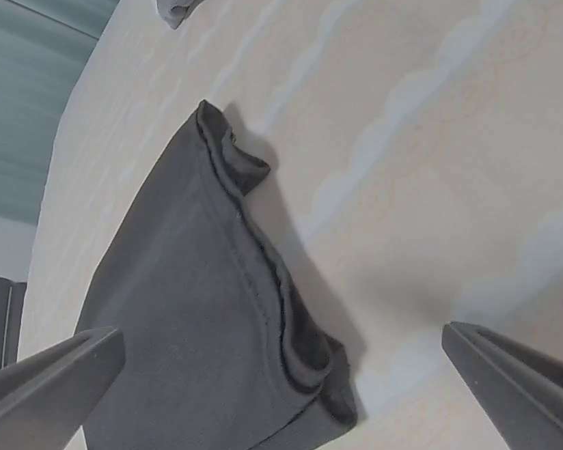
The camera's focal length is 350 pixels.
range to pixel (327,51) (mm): 172
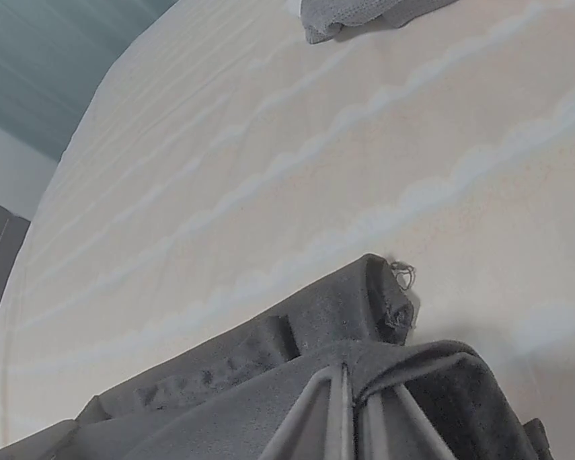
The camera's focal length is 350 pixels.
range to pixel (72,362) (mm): 341
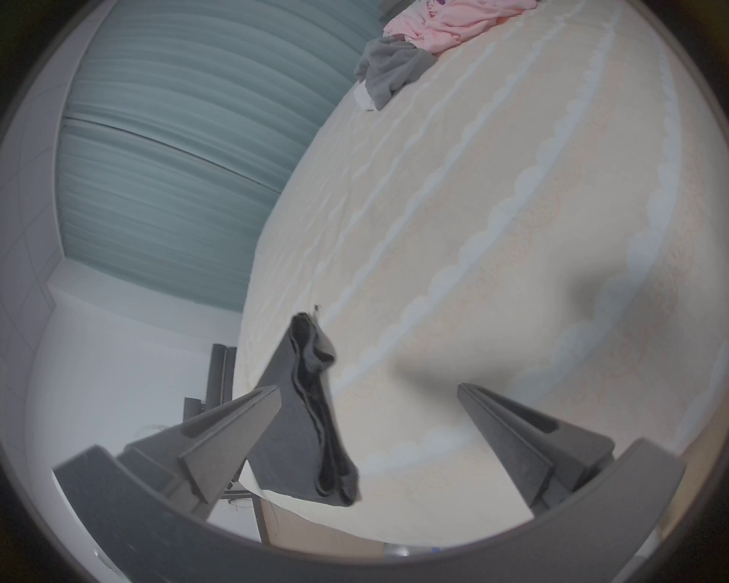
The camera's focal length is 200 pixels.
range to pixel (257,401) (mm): 71
